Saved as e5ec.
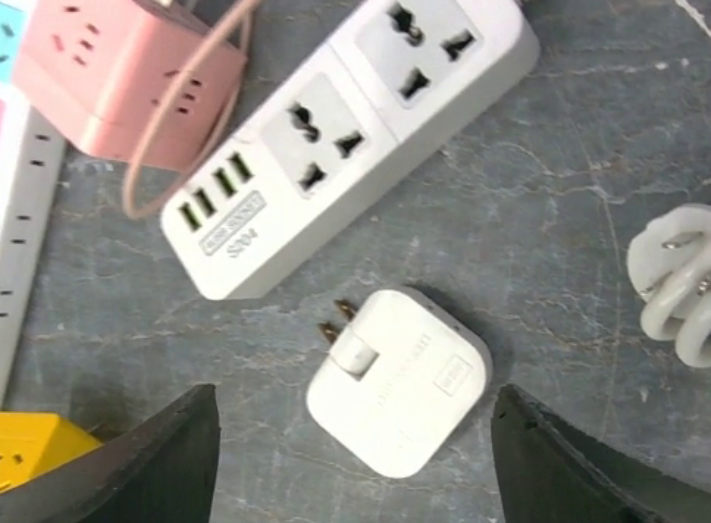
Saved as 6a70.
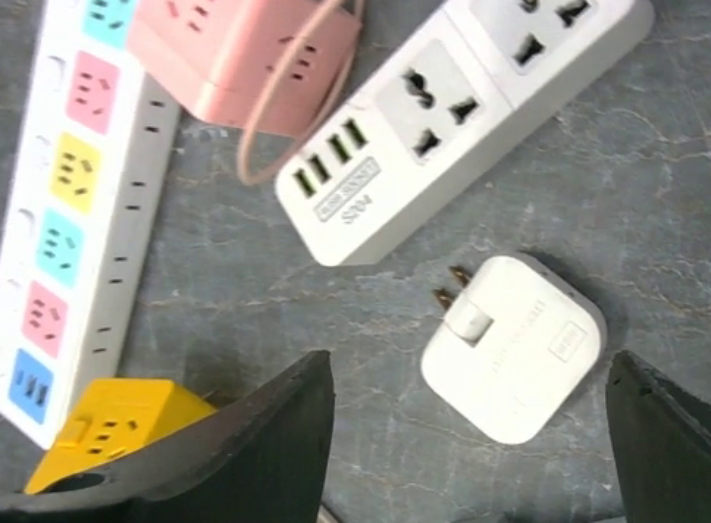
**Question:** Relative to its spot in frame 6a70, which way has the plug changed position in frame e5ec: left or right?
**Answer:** left

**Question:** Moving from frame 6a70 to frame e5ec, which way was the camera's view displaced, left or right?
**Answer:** right

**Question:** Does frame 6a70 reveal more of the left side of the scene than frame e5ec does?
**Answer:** yes

